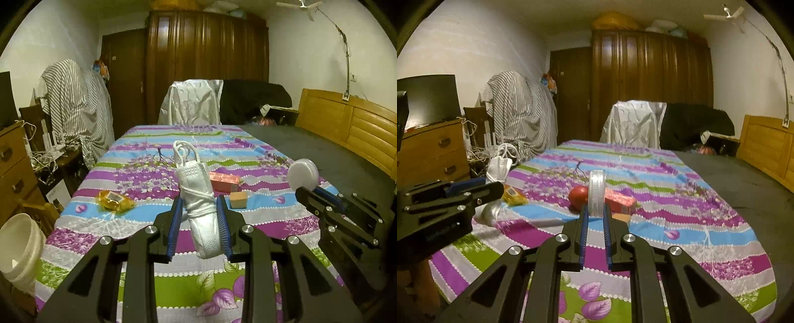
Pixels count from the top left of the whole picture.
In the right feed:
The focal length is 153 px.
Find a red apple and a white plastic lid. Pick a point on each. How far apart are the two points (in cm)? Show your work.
Red apple: at (578, 195), depth ≈ 39.0 cm
White plastic lid: at (597, 196), depth ≈ 11.0 cm
Difference across the image ≈ 6.4 cm
Depth difference = 39.0 - 11.0 = 28.0 cm
Total distance = √(difference across the image² + depth difference²) = √(6.4² + 28.0²) = 28.7 cm
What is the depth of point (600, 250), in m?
0.265
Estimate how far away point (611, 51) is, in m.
1.711
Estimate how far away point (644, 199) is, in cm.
46.4
